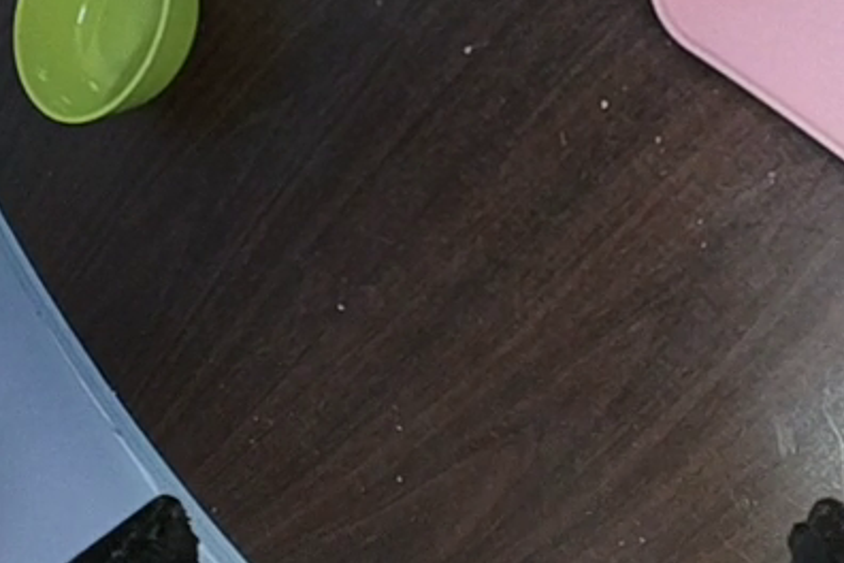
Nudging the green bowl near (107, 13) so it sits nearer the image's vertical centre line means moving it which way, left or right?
Right.
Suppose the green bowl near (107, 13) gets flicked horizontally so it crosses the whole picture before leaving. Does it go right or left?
Right.
